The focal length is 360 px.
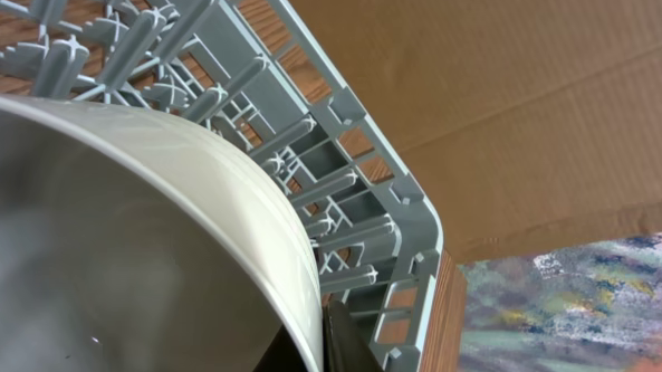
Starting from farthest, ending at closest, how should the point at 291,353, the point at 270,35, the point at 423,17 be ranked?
the point at 423,17 → the point at 270,35 → the point at 291,353

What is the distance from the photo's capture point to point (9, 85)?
0.202m

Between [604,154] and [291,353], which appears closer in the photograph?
[291,353]

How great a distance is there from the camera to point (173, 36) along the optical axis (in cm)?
25.3

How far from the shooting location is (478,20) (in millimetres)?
371

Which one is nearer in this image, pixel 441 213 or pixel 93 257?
pixel 93 257

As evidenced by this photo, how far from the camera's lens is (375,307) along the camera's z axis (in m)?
0.310

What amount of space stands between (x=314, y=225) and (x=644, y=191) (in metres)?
0.377

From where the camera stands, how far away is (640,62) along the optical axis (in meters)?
0.345

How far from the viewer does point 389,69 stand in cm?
43.2

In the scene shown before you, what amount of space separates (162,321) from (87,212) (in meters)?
0.049

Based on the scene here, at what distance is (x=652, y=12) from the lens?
322 millimetres

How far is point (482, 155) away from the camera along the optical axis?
1.496ft

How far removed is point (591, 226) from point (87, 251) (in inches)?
20.95

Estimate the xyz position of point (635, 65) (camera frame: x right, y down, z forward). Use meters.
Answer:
(0.286, -0.113, 0.348)

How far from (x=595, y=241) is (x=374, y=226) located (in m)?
0.324

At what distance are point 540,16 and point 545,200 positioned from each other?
223 millimetres

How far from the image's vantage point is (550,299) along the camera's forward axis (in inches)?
22.14

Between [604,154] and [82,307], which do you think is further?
[604,154]

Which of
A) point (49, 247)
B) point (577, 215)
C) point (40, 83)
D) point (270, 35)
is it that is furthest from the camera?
point (577, 215)

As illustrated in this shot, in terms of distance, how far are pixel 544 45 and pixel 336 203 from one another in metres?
0.259

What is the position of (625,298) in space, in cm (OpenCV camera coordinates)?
(41.1, 15.8, 51.5)

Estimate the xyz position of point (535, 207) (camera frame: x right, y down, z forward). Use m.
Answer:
(0.262, 0.027, 0.473)
